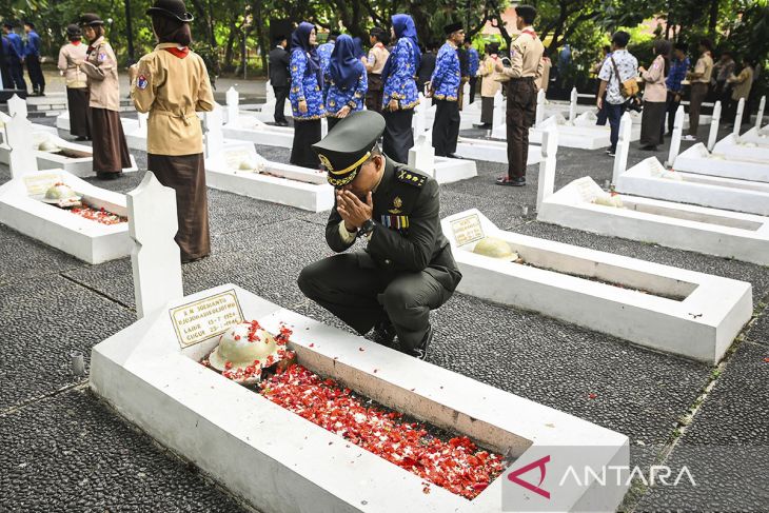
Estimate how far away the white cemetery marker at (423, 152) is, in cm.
491.0
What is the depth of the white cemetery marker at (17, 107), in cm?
714.1
